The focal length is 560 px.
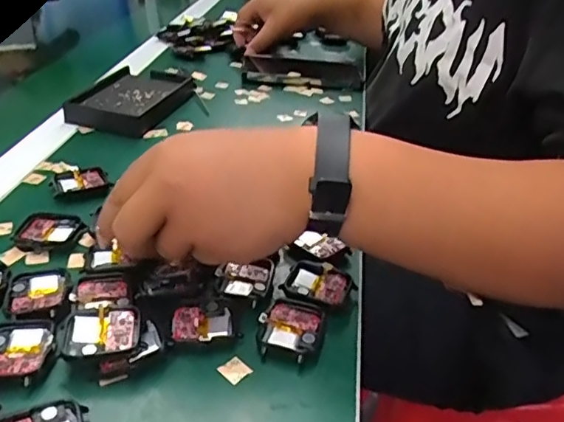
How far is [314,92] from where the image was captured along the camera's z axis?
2.332 ft

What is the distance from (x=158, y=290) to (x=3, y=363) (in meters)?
0.096

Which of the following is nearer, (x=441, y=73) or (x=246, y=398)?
(x=246, y=398)

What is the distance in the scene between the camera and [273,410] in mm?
304

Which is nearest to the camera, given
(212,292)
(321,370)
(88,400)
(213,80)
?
(88,400)

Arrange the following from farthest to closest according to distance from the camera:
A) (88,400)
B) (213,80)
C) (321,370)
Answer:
(213,80), (321,370), (88,400)

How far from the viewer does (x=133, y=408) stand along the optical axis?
0.298m

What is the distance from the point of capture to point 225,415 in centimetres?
30.0

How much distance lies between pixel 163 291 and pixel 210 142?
0.336ft

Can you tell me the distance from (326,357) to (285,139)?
13.3 centimetres

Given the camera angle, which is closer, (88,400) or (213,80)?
(88,400)

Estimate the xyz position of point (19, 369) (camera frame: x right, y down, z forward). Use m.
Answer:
(-0.144, 0.087, 0.306)

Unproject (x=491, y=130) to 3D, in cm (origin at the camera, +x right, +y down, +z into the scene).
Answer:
(16.8, -6.5, 44.7)

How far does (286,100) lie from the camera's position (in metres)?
0.699

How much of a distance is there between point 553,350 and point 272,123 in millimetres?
390

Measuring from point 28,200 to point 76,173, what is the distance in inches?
1.81

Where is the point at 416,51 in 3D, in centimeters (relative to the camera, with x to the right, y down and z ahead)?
(12.5, -14.8, 51.7)

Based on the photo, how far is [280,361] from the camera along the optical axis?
0.330m

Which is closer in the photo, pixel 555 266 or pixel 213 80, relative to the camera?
pixel 555 266

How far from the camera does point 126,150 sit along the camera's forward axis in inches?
21.82

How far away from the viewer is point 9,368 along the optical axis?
12.05 inches

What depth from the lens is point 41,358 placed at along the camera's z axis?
0.311 m

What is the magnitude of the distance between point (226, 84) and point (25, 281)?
0.418m
